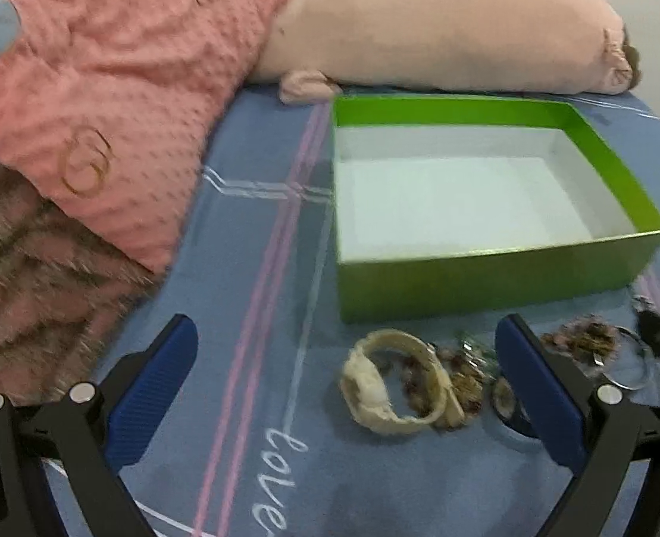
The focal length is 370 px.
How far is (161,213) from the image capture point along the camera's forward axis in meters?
0.282

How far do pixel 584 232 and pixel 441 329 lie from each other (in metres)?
0.188

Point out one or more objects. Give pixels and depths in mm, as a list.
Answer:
- pink dotted blanket (119, 102): 275 mm
- empty green box (494, 290): 235 mm
- cream watch (366, 385): 192 mm

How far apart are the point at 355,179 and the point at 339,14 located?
0.266 metres

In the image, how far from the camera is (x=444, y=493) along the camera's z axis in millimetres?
182

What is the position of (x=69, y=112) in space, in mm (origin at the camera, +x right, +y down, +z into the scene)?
(-209, -112, 215)

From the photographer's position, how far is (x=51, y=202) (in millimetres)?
228

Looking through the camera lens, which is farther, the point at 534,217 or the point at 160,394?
the point at 534,217

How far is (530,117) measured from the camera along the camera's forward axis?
1.088 feet

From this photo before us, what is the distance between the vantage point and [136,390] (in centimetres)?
7.7

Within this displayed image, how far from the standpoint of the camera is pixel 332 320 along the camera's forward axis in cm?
26.5

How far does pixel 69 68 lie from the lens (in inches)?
9.52

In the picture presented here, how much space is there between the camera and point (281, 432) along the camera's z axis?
0.215 m

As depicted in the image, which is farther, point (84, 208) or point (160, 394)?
point (84, 208)

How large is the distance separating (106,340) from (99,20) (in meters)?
0.350

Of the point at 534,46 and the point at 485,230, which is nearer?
the point at 485,230

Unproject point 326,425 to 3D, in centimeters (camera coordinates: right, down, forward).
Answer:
(-0.3, 10.0, 21.8)

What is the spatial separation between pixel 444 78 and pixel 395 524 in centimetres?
50.3
